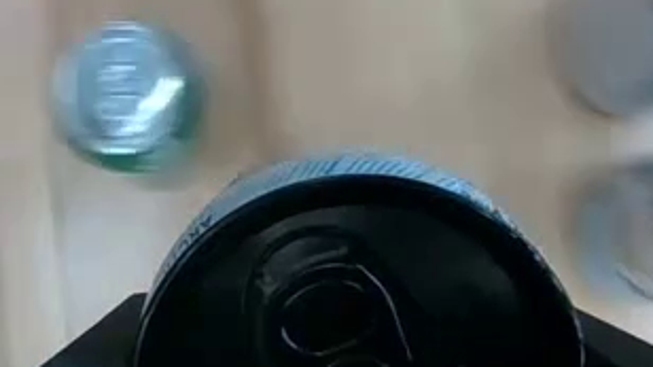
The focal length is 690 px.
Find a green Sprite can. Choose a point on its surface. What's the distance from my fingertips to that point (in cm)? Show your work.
Where the fingertips would meet: pixel (366, 331), depth ≈ 10.9 cm
Green Sprite can: pixel (128, 81), depth ≈ 28.8 cm
Ahead = object depth - fingertip depth = 28.8 - 10.9 = 17.9 cm
Right of the fingertips ≈ -8.2 cm
Down from the fingertips ≈ -7.4 cm
Straight-line distance = √(ahead² + right² + down²) = √(17.9² + (-8.2)² + (-7.4)²) = 21.0 cm
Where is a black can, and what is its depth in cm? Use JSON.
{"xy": [359, 355], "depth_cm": 8.1}
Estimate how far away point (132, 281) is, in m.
0.40
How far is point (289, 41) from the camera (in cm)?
27.4
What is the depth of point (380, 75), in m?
0.28
